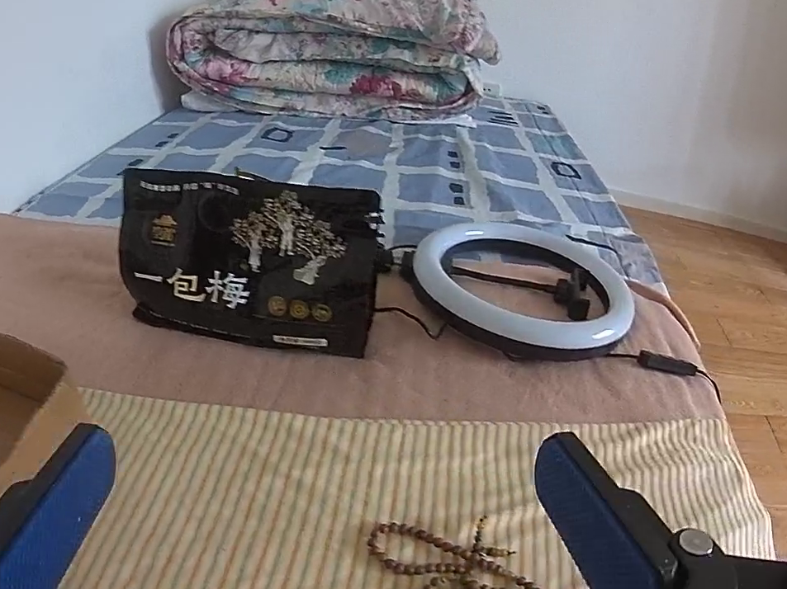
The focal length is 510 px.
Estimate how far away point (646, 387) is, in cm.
40.3
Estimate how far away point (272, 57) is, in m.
1.07
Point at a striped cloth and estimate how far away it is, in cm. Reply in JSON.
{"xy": [226, 545], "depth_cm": 29.3}
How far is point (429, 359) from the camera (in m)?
0.45
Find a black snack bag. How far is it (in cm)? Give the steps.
Location: (240, 259)
Opposite edges: (237, 341), (255, 178)
Size in pixels = sqrt((255 - 237)**2 + (341 - 178)**2) = 164 px
True size ~ 14.7 cm
Distance = focal length * true size / size in pixels = 510 * 14.7 / 164 = 45.7 cm
